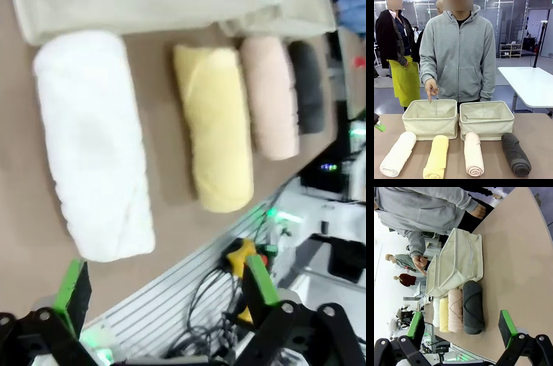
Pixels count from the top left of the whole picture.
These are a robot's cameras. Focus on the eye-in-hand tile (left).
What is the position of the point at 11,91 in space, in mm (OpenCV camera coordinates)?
(-159, -88, 214)

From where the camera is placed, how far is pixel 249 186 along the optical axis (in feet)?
1.212

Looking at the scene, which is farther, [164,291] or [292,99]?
[164,291]

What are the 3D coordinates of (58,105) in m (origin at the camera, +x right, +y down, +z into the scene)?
(-0.097, -0.061, 0.196)

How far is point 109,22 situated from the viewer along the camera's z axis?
221mm

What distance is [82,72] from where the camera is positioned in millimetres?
193

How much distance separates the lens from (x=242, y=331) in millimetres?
820

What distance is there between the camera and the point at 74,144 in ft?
0.686

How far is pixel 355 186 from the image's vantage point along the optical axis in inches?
66.09

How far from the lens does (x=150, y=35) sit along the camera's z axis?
12.40 inches

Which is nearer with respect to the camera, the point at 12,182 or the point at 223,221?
the point at 12,182

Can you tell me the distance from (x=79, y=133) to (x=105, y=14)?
10.6 centimetres

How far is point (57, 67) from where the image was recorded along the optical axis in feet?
0.610

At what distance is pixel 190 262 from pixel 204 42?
1.542ft

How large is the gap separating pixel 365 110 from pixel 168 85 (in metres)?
2.154

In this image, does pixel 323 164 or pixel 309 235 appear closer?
pixel 309 235

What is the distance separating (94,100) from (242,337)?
2.939 ft
